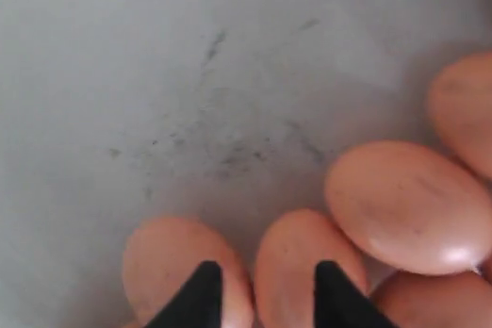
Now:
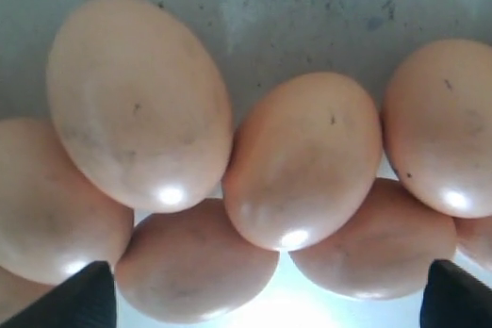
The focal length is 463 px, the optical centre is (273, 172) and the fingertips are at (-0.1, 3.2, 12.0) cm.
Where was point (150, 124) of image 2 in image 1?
[175, 282]
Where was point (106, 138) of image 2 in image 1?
[157, 301]
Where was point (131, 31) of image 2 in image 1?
[155, 236]
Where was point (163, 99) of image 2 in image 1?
[179, 267]
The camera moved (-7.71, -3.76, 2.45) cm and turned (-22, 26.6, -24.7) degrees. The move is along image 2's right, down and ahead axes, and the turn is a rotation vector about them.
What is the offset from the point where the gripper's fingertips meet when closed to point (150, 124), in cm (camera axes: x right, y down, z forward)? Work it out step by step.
Same point in image 1: (175, 282)
Lens distortion: small
Without the rotation = (175, 282) rotated by (22, -26.6, 24.7) degrees = (-100, -12)
Disparity in x = -100 - 150 = -250 px
Pixels from centre = -100 - 273 = -373 px
Depth = (focal length * move right - pixels from centre * move ahead) / disparity = (463 * (-7.71) - (-373) * 2.45) / (-250) = (-3569.73 - (-913.85)) / (-250) = -2655.88 / (-250) = 10.6 cm
Right of the camera = (x - centre x) * depth / focal length = (150 - 273) * 10.6 / 463 = -2.8 cm
Down from the camera = (y - centre y) * depth / focal length = (124 - 172) * 10.6 / 463 = -1.1 cm
From the fingertips = (right, down, depth) - fingertips = (-2.8, -1.1, 10.6) - (-0.1, 3.2, 12.0) = (-2.7, -4.3, -1.4) cm
Would the fingertips close on that exact spot? no
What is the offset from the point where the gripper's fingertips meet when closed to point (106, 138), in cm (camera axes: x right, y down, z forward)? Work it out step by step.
Same point in image 1: (157, 301)
Lens distortion: small
Without the rotation = (157, 301) rotated by (22, -26.6, 24.7) degrees = (-135, -1)
Disparity in x = -135 - 106 = -241 px
Pixels from centre = -135 - 273 = -408 px
Depth = (focal length * move right - pixels from centre * move ahead) / disparity = (463 * (-7.71) - (-408) * 2.45) / (-241) = (-3569.73 - (-999.6)) / (-241) = -2570.13 / (-241) = 10.7 cm
Right of the camera = (x - centre x) * depth / focal length = (106 - 273) * 10.7 / 463 = -3.9 cm
Down from the camera = (y - centre y) * depth / focal length = (138 - 172) * 10.7 / 463 = -0.8 cm
From the fingertips = (right, down, depth) - fingertips = (-3.9, -0.8, 10.7) - (-0.1, 3.2, 12.0) = (-3.8, -4.0, -1.3) cm
Would the fingertips close on that exact spot? no
